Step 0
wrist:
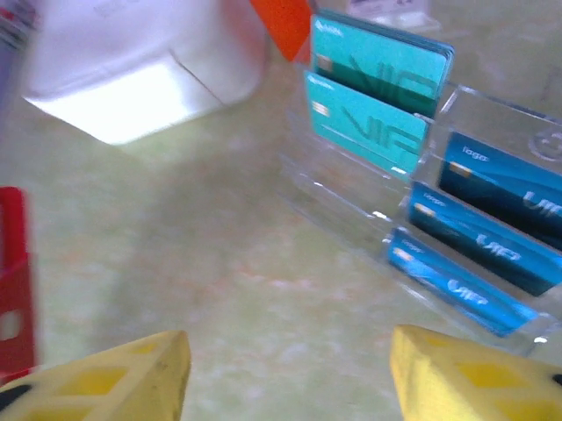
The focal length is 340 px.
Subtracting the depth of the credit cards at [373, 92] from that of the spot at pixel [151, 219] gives 166 mm.
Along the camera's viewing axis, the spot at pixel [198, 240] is 335 mm out.
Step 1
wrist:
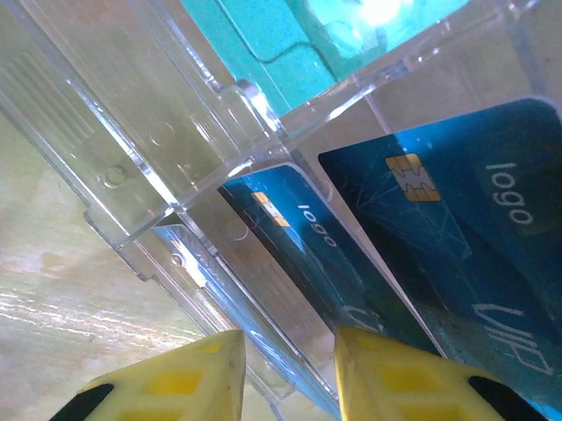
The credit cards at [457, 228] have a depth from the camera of 64 mm.
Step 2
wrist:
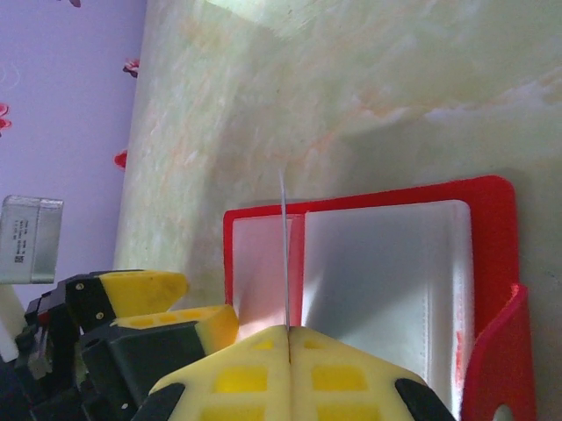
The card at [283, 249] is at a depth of 168 mm.
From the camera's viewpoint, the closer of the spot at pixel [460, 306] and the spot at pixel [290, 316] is the spot at pixel [460, 306].
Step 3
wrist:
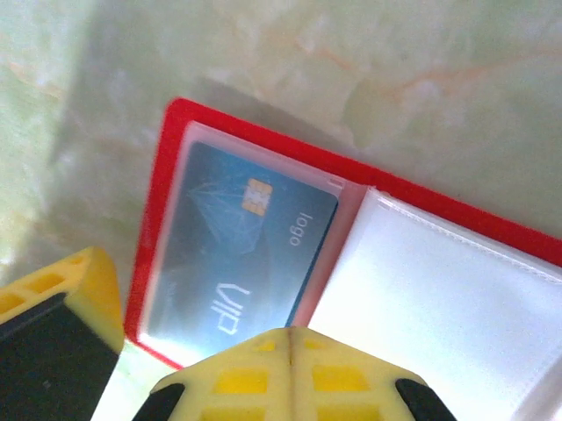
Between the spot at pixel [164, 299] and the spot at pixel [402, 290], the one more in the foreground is the spot at pixel [402, 290].
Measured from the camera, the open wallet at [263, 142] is 109 mm away.
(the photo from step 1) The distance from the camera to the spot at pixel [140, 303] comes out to 132 mm.
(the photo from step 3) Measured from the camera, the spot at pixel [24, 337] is 94 mm away.
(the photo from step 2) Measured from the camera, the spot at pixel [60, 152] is 573 mm away.
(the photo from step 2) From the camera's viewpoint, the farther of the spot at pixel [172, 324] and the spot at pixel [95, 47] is the spot at pixel [95, 47].
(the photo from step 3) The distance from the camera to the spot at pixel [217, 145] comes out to 112 mm.
